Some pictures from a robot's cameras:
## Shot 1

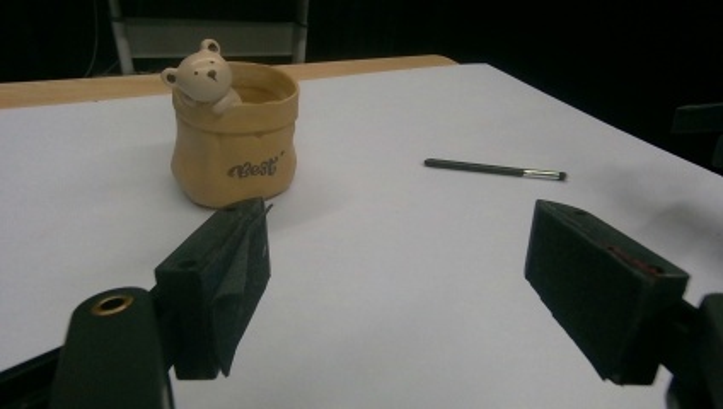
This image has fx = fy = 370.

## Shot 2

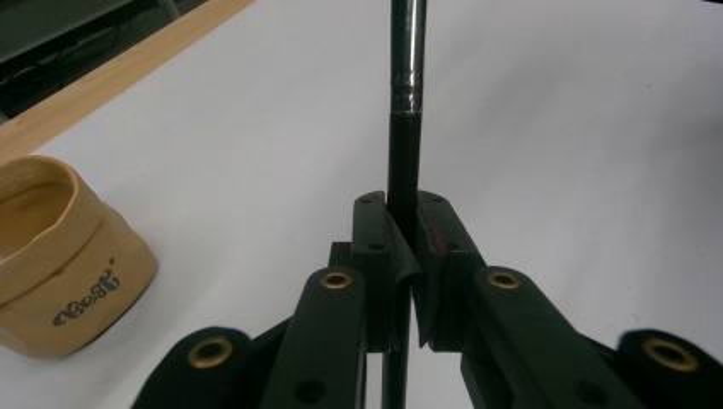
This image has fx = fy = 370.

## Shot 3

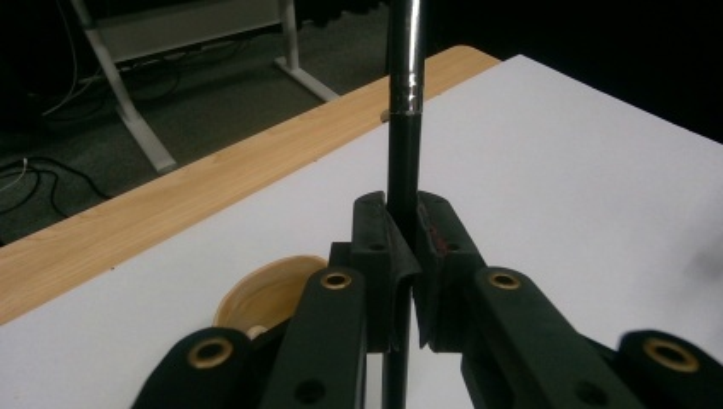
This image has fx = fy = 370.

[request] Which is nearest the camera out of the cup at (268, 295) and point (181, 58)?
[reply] cup at (268, 295)
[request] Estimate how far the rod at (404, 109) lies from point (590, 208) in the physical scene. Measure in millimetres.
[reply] 345
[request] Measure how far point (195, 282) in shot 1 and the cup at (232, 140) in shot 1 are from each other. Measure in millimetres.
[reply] 173
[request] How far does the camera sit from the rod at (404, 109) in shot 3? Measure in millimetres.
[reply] 91
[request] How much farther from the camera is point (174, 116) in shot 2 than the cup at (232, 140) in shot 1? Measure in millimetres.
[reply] 98
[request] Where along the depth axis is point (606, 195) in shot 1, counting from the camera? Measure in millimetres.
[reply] 372
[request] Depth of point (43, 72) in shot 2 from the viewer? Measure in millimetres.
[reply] 1558
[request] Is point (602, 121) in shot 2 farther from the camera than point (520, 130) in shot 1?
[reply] no
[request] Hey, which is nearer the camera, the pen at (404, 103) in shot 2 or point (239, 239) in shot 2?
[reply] pen at (404, 103) in shot 2
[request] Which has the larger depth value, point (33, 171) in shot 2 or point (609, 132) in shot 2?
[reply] point (609, 132) in shot 2
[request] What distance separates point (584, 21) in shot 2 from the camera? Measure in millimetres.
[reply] 365
